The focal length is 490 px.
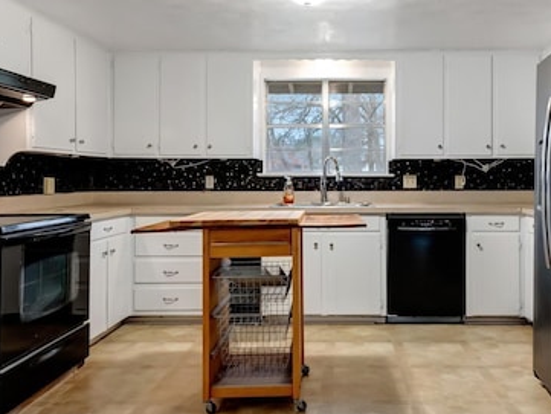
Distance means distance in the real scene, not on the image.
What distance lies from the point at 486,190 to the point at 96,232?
10.5 feet

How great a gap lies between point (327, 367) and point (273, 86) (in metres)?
2.66

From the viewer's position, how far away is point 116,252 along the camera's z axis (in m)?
3.91

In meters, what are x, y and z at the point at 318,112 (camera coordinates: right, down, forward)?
(0.41, -0.88, 4.58)

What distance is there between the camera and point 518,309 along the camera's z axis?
375 cm

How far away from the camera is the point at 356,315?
13.0 ft

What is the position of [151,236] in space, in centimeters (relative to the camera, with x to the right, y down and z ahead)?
(-97, 23, 414)

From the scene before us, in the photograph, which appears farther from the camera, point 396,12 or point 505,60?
point 505,60

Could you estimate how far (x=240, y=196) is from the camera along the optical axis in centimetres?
456

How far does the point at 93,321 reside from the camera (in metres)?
3.62

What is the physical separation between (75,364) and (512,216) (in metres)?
3.21

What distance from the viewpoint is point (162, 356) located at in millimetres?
3395

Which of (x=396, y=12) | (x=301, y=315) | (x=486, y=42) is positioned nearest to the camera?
(x=301, y=315)

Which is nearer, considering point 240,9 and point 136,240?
point 240,9

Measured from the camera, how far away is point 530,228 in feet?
11.8

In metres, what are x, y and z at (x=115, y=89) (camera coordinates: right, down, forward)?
(-1.36, -1.02, 4.44)

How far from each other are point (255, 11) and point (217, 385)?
2296 mm

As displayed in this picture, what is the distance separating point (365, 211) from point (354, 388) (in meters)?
1.55

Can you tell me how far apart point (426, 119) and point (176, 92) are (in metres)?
2.18

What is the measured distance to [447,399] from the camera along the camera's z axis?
252cm

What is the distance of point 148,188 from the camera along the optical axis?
469cm

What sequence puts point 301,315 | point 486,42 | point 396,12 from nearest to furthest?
point 301,315 → point 396,12 → point 486,42

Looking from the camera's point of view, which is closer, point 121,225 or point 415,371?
point 415,371
